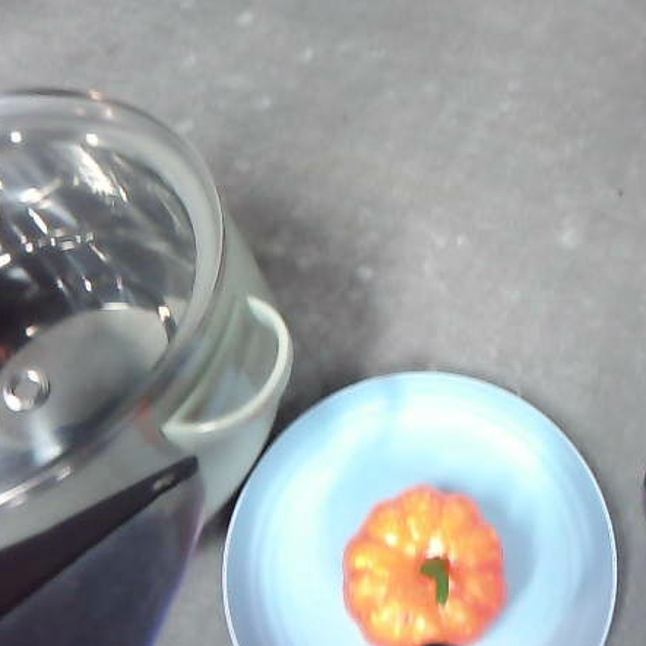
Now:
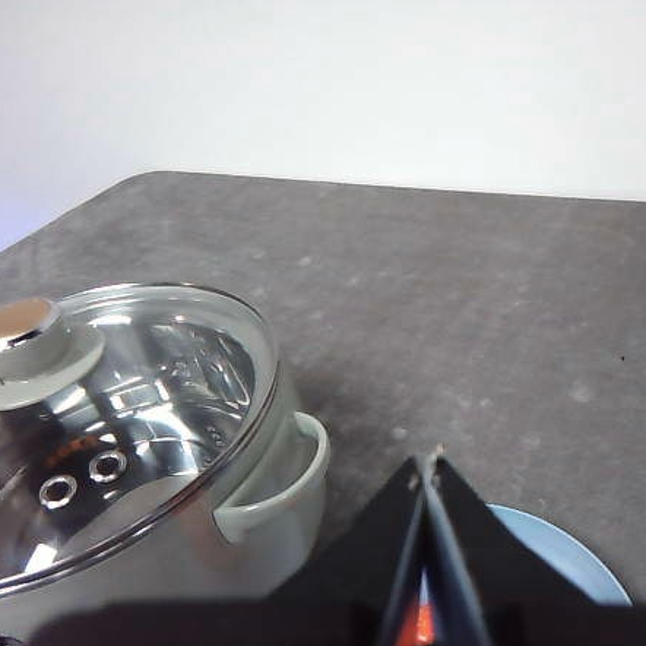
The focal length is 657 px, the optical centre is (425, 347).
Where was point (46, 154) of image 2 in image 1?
out of view
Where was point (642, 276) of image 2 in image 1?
out of view
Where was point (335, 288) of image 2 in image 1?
[285, 64]
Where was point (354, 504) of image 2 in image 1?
[316, 358]
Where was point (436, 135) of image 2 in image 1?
out of view
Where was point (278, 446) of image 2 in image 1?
[231, 339]
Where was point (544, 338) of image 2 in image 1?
[534, 158]
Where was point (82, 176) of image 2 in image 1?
out of view
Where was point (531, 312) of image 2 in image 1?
[521, 120]
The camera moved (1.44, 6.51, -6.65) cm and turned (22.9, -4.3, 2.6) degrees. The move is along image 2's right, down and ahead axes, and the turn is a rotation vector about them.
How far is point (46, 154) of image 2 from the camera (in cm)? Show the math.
Same point in image 1: out of view, so can't triangulate
Depth by eye ≈ 109.5 cm
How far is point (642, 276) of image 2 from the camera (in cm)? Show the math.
Same point in image 1: out of view, so can't triangulate
Depth by eye ≈ 63.0 cm
